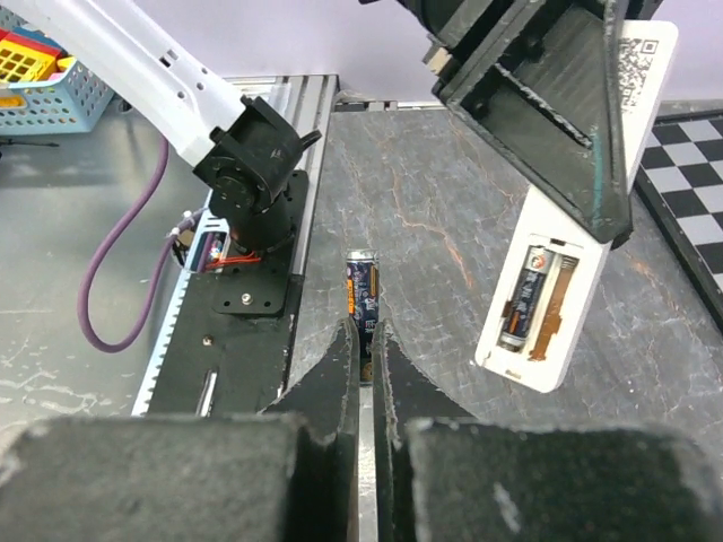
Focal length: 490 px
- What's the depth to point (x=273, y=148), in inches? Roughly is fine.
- 17 in
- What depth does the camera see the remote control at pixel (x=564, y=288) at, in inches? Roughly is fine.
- 8 in
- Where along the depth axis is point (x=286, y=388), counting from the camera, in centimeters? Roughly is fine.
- 43 cm
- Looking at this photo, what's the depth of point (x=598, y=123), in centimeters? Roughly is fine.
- 18 cm
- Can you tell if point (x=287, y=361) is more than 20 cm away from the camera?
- yes
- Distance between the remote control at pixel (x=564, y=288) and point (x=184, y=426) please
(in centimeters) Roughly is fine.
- 18 cm
